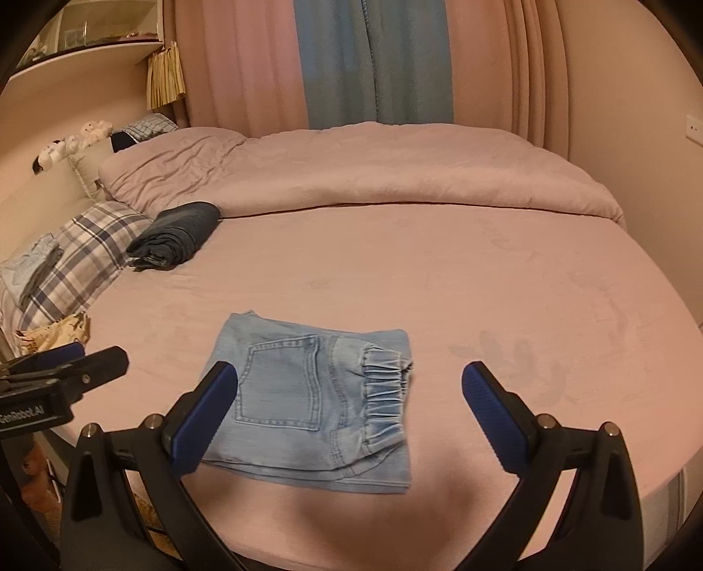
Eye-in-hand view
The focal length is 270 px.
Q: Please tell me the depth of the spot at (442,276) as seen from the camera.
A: 43.5 cm.
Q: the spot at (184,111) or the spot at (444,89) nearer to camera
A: The spot at (444,89).
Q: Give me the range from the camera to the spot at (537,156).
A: 74.0 cm.
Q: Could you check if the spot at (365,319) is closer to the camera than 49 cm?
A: Yep.
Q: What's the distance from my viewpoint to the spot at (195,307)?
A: 45.7 cm.
